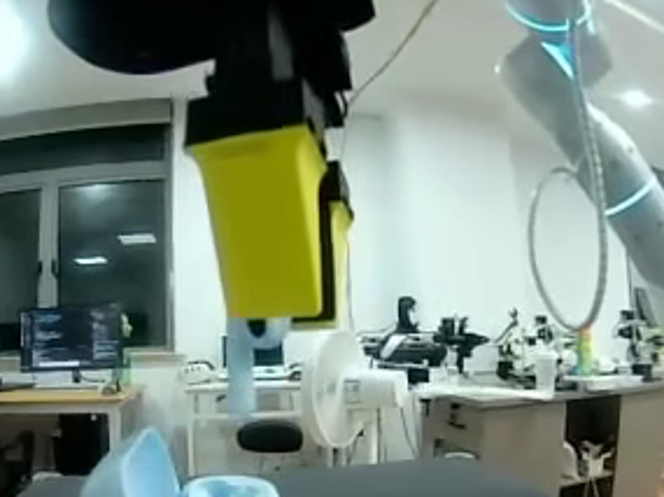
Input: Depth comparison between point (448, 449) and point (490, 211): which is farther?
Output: point (490, 211)
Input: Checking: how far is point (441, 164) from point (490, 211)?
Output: 0.43 meters
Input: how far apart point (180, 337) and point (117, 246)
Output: 0.70 meters
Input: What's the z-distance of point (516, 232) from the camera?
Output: 3.09 meters
